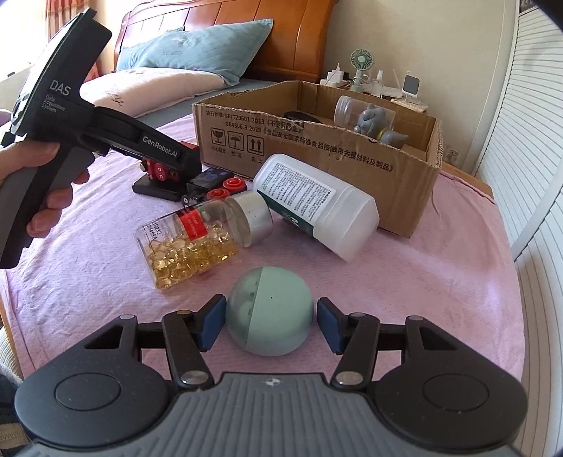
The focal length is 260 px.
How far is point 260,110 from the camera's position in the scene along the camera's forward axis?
13.90 inches

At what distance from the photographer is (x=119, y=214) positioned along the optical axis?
0.230 metres

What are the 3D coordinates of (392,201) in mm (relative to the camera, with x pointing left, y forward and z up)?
(-97, 196, 33)

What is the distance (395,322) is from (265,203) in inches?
4.85

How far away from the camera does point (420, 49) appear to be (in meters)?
0.803

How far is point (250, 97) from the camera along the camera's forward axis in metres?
0.323

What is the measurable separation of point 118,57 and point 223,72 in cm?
131.8

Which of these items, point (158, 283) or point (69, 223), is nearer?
point (158, 283)

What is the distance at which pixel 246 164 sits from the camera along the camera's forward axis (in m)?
0.261

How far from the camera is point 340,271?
0.190 m

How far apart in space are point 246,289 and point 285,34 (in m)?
1.245

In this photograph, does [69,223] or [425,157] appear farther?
[425,157]

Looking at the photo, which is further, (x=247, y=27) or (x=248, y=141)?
(x=247, y=27)

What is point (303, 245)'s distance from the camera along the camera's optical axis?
20.8cm

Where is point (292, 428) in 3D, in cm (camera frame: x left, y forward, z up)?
(-0.4, 4.1, -3.6)

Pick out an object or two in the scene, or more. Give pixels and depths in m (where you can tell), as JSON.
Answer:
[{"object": "white bottle", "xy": [317, 204], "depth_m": 0.162}, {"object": "box", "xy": [317, 141], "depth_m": 0.203}, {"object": "round mint-green case", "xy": [269, 313], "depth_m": 0.118}, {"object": "train", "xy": [158, 171]}]

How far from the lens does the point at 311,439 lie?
0.124 feet

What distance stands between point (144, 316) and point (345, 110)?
381mm
